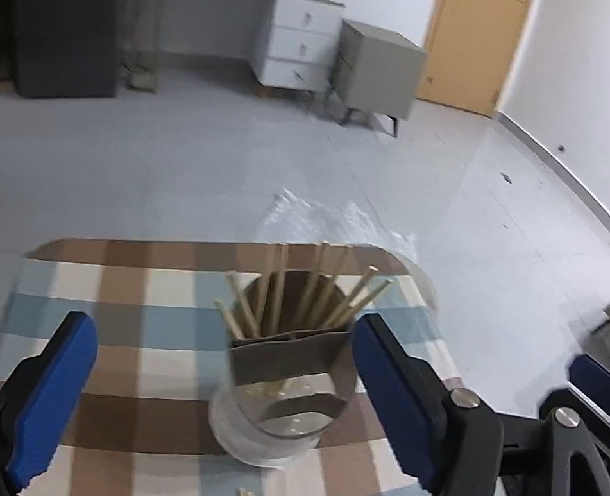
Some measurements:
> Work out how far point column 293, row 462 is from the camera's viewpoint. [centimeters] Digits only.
36.6
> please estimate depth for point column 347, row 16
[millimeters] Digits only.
2053
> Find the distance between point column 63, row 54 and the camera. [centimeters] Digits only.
130.9
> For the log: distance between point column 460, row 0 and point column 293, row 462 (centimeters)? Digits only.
280.1
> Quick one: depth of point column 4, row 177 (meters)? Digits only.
0.999
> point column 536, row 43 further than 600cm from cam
nope
